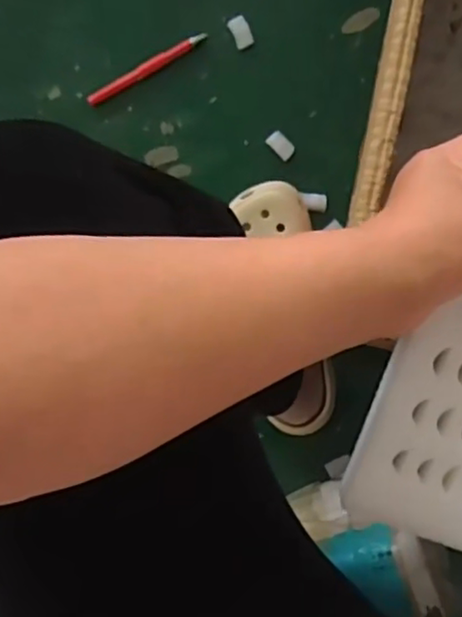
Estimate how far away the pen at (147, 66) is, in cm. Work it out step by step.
Opposite edges: (88, 103), (206, 35)
Real size across the line of sight ≈ 14.1 cm
Apparent size = sqrt((206 - 88)^2 + (103 - 35)^2) = 136 px
Focal length ≈ 650 px
Distance from the camera = focal length * real size / apparent size = 650 * 14.1 / 136 = 67.4 cm
